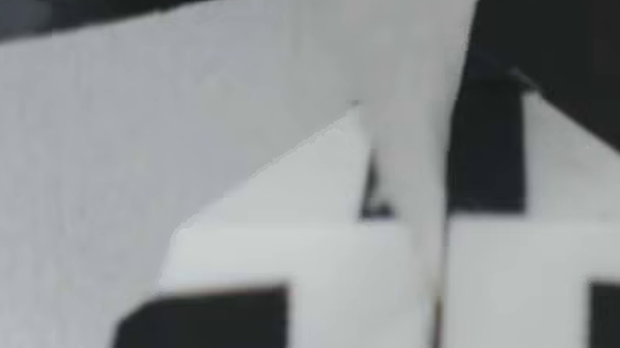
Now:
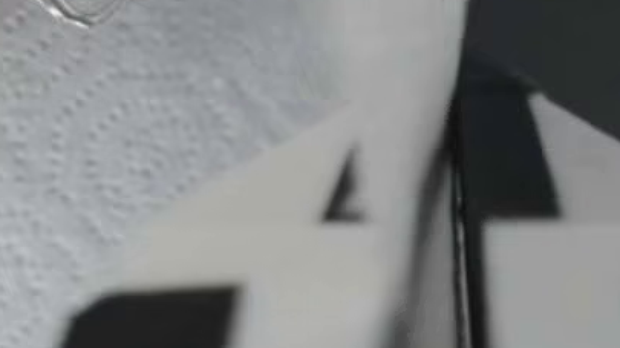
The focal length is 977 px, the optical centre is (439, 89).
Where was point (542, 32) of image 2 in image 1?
out of view
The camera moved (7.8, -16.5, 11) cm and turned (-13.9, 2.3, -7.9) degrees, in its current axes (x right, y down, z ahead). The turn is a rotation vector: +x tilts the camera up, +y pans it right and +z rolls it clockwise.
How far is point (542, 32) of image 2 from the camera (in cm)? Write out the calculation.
Match in image 1: out of view, so can't triangulate
Depth by eye ≈ 20.3 cm
